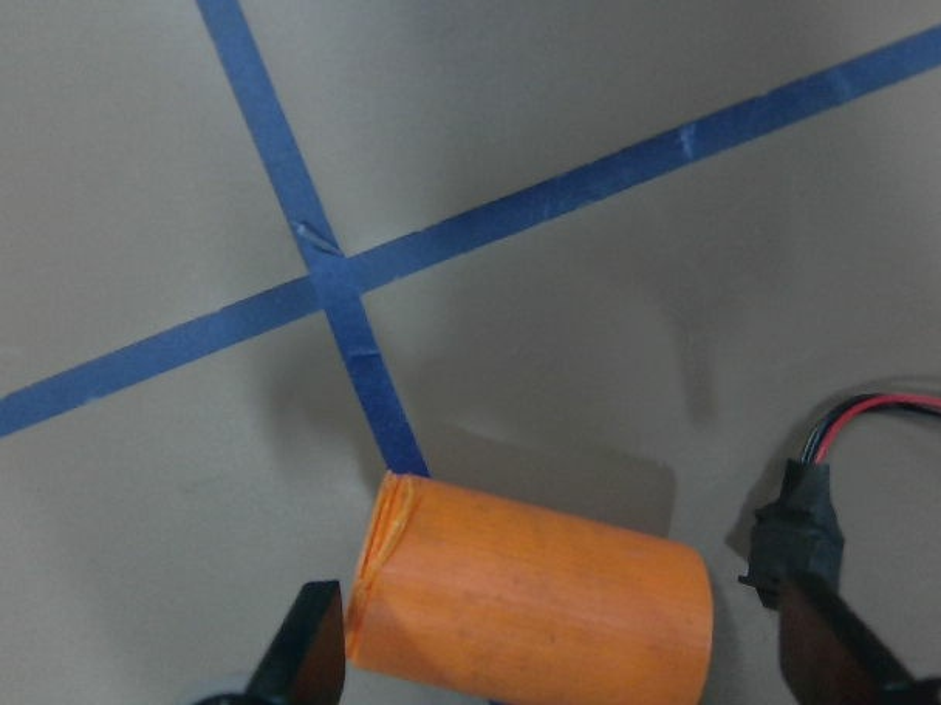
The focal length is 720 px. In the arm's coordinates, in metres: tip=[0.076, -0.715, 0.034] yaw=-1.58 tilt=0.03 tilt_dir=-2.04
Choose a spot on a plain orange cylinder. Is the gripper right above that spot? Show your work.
Plain orange cylinder: at (534, 603)
Spot straight below the gripper: (554, 591)
Offset right in the picture ≈ -0.005 m
Offset up in the picture ≈ -0.002 m
Picture right, in the arm's axes = (cos(yaw), sin(yaw)) = (cos(-1.58), sin(-1.58)) = (-0.009, -1.000)
Picture up, in the arm's axes = (-sin(yaw), cos(yaw)) = (1.000, -0.009)
Move = offset right × picture right + offset up × picture up = -0.005 × (-0.009, -1.000) + (-0.002) × (1.000, -0.009) = (-0.002, 0.005) m
Target = tip + move = (0.076, -0.715) + (-0.002, 0.005) = (0.074, -0.710) m
Length of the move = √((-0.002)² + 0.005²) = 0.005 m
Lined up (within 0.02 m)? 0.005 < 0.02, so yes
